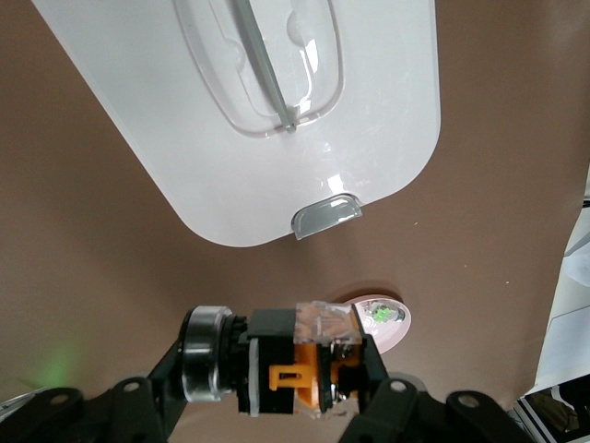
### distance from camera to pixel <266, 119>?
About 10.6 inches.

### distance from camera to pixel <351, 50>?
About 9.8 inches.

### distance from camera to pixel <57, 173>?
About 16.2 inches.

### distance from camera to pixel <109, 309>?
About 21.7 inches.

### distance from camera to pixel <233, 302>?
About 23.4 inches.

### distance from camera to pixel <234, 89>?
About 9.9 inches.

